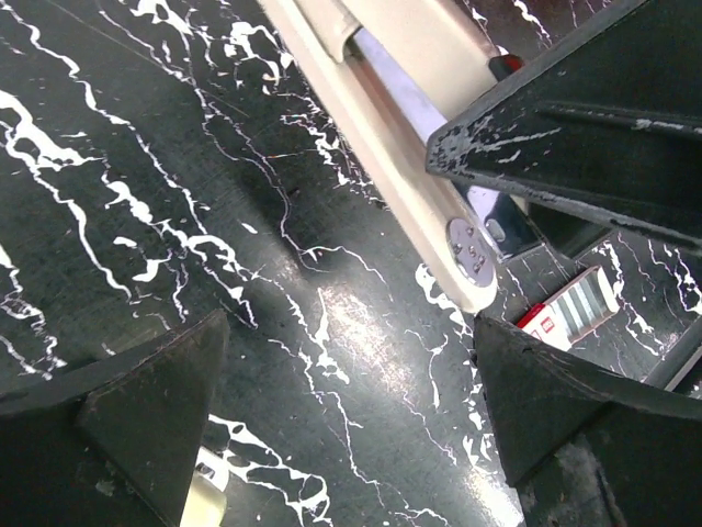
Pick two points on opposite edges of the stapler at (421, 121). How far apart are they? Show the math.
True size ~ 5.5 cm
Edges: (360, 161), (512, 63)
Size in pixels = sqrt((512 - 360)**2 + (161 - 63)**2) = 181 px
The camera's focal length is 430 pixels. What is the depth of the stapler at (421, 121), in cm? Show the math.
Distance = focal length * true size / size in pixels = 430 * 5.5 / 181 = 13.1 cm
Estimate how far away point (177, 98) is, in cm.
24.8
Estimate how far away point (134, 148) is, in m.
0.241
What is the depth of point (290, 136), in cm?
26.7
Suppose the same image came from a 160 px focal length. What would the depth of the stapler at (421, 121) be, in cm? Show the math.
Distance = focal length * true size / size in pixels = 160 * 5.5 / 181 = 4.9 cm
